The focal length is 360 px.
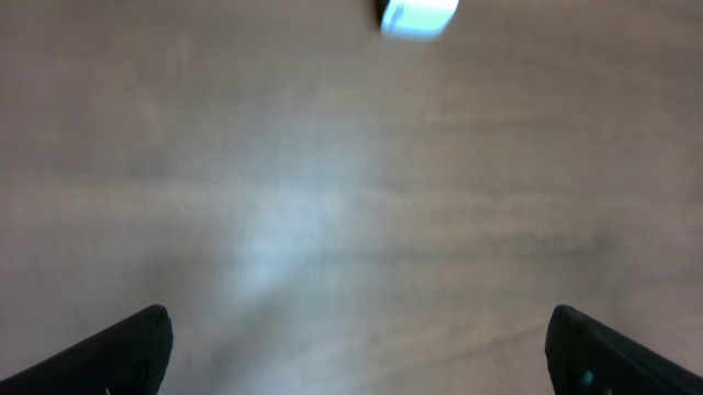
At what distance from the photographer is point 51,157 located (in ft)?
1.065

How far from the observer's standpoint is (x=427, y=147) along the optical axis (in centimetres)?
45.5

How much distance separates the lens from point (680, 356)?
1.730 feet

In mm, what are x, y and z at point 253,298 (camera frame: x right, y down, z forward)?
(-100, 101, 357)

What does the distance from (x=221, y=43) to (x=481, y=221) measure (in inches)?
14.90

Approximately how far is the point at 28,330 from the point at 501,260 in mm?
493

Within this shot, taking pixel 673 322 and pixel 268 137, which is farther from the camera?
pixel 673 322

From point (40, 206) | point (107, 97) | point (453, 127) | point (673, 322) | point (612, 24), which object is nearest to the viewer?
point (40, 206)

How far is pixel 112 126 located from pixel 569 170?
0.586 meters

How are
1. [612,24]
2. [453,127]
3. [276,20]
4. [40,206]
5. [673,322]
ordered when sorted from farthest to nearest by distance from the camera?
[612,24], [673,322], [453,127], [276,20], [40,206]

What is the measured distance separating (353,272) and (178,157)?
8.60 inches

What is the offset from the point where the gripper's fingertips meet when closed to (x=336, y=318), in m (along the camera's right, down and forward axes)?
(-0.016, 0.094, 0.284)

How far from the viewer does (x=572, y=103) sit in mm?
555

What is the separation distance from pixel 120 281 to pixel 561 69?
65.7cm

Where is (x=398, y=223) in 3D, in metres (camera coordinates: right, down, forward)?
(0.054, 0.029, 0.423)

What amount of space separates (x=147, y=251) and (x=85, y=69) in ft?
0.626

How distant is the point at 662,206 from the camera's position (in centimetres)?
57.7

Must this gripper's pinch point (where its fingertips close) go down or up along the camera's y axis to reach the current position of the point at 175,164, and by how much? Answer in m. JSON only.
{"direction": "up", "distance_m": 0.068}

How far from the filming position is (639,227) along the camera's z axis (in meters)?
0.551

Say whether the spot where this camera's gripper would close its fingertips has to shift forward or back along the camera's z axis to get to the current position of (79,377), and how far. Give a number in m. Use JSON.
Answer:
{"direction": "back", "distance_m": 0.031}

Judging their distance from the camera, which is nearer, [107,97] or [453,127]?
[107,97]

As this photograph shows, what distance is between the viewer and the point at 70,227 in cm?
31.9

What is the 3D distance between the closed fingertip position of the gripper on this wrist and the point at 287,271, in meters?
0.288

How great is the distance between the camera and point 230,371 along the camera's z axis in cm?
33.9

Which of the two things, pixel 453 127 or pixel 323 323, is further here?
pixel 453 127

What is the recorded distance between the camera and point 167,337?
0.093 meters

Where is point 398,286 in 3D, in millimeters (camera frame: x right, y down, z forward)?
(52, 101, 408)
